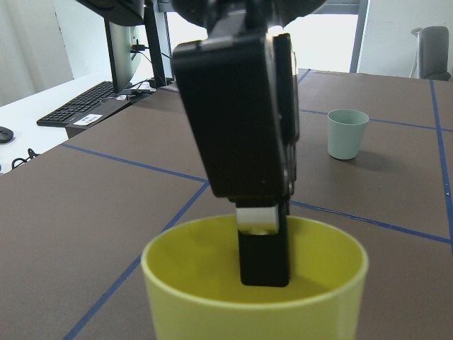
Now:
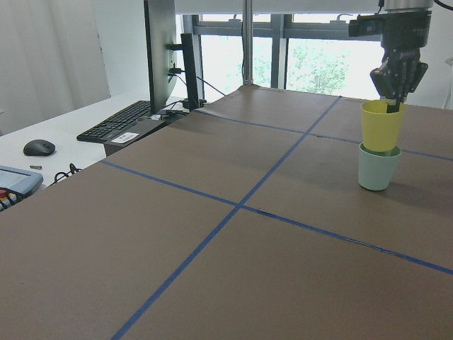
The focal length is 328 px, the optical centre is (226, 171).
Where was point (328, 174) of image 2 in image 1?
[298, 146]
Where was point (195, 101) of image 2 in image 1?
[161, 79]
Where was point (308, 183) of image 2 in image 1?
hidden
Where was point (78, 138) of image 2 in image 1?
[38, 123]
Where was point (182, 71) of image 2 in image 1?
[146, 47]
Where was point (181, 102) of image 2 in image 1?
[148, 81]
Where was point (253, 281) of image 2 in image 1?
hidden
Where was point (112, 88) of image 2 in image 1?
[75, 70]
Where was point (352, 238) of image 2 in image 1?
[322, 207]
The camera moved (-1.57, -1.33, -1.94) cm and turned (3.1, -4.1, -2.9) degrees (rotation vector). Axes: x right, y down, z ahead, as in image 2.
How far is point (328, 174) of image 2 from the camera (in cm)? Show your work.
In image 1: (298, 146)
Lens distortion: small
With the camera's turn undone = (298, 146) rotated by (-3.1, 4.1, 2.9) degrees = (324, 168)
Shift in y = 168 - 174 = -6 px, too small to triangulate
Depth: about 73.0 cm
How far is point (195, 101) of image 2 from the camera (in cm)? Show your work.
In image 1: (161, 79)
Lens distortion: small
With the camera's turn undone = (161, 79) rotated by (-3.1, 4.1, 2.9) degrees = (190, 96)
Shift in x = 190 - 195 = -5 px, too small to triangulate
Depth: about 125.7 cm
